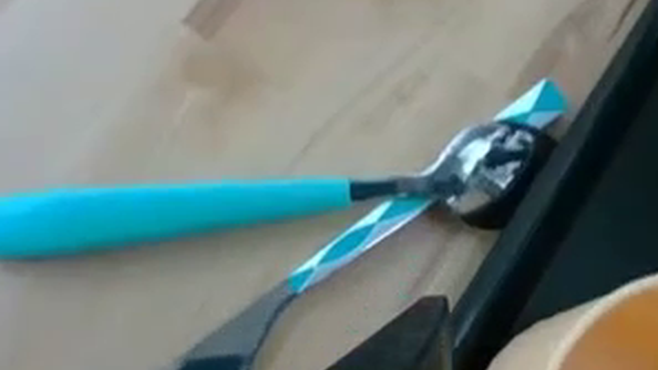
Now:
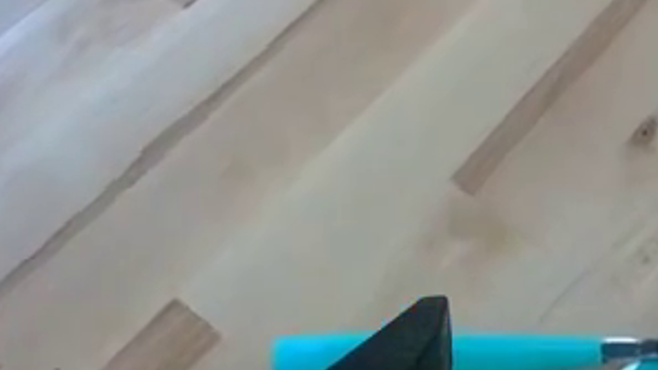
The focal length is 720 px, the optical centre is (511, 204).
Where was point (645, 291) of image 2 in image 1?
[402, 130]
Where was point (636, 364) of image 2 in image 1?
[390, 202]
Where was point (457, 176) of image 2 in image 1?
[190, 18]
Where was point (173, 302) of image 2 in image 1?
out of view
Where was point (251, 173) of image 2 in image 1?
out of view
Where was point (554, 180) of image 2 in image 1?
[301, 20]
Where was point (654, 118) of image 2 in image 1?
out of view
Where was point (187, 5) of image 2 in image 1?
out of view
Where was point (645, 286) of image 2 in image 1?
[402, 126]
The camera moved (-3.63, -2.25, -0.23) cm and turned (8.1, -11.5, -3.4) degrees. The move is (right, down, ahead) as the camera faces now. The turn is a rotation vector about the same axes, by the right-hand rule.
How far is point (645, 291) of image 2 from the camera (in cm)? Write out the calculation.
Match in image 1: (402, 130)
Lens distortion: small
Corrected for the turn = (402, 130) rotated by (-8.1, 11.5, 3.4) degrees = (549, 231)
Parallax in x = 549 − 645 = -96 px
Pixels from centre = 549 − 511 = 38 px
Depth = (focal length × move right − pixels from centre × move ahead) ÷ parallax = (720 × (-3.63) − 38 × (-0.23)) ÷ (-96) = (-2613.6 − (-8.74)) ÷ (-96) = -2604.86 ÷ (-96) = 27.1 cm
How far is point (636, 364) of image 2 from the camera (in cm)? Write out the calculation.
Match in image 1: (390, 202)
Lens distortion: small
Corrected for the turn = (390, 202) rotated by (-8.1, 11.5, 3.4) degrees = (533, 301)
Parallax in x = 533 − 636 = -103 px
Pixels from centre = 533 − 511 = 22 px
Depth = (focal length × move right − pixels from centre × move ahead) ÷ parallax = (720 × (-3.63) − 22 × (-0.23)) ÷ (-103) = (-2613.6 − (-5.06)) ÷ (-103) = -2608.54 ÷ (-103) = 25.3 cm
